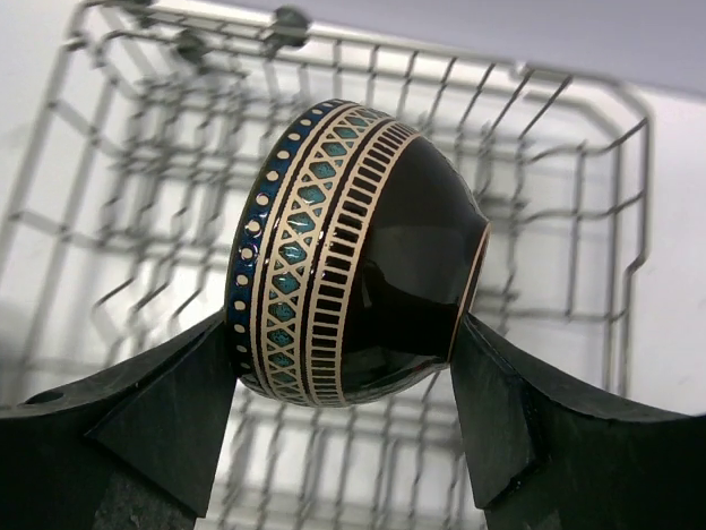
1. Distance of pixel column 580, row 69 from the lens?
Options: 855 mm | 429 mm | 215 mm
429 mm
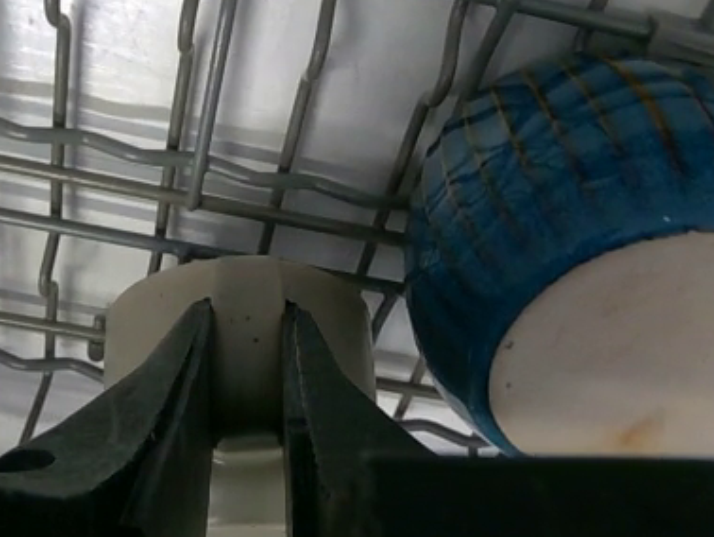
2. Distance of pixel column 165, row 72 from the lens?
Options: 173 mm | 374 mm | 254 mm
173 mm
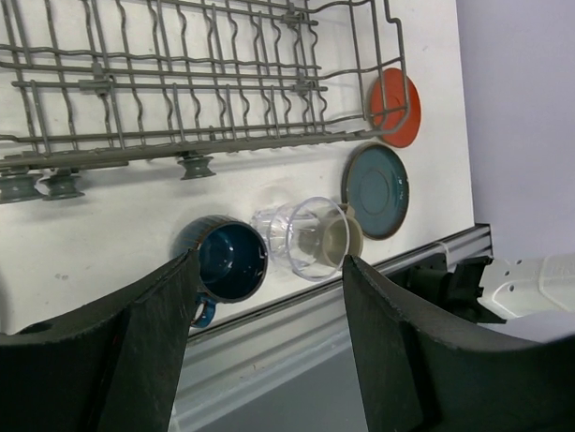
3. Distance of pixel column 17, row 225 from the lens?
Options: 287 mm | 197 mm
287 mm
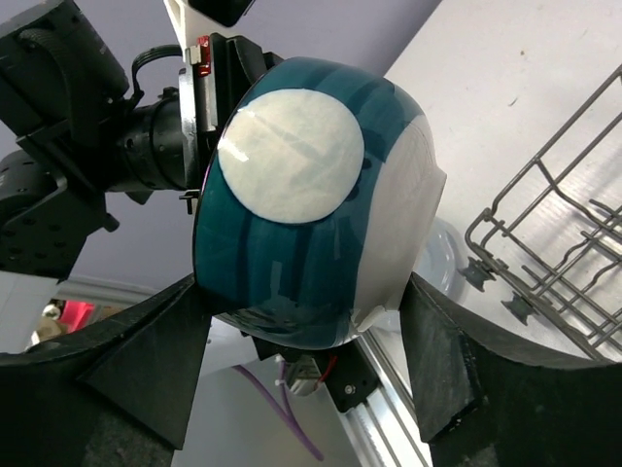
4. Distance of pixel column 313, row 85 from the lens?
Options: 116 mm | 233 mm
116 mm
